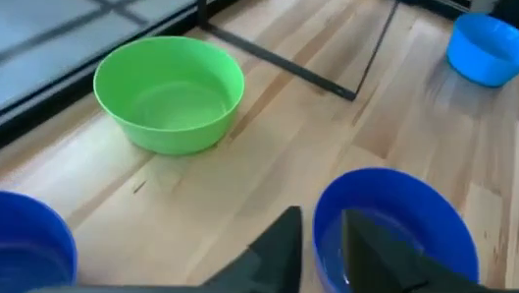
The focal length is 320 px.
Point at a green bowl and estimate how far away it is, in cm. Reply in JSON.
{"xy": [169, 79], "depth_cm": 31.6}
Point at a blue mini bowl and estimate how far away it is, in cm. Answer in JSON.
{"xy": [28, 248], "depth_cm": 20.5}
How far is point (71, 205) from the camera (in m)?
0.23
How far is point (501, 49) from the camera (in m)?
0.47
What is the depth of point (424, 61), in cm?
44.4
